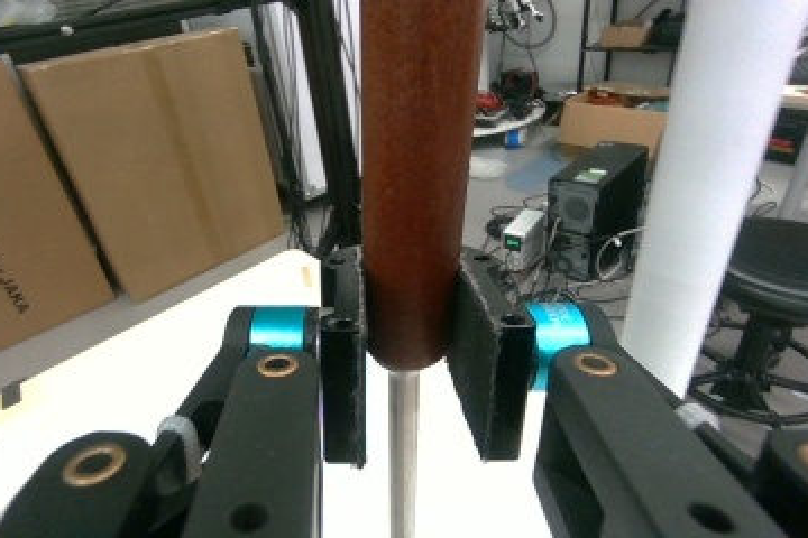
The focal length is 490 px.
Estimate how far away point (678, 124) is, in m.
0.102
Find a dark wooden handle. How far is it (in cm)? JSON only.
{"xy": [418, 34], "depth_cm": 7.2}
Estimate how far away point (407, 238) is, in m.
0.087
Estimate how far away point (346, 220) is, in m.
1.572
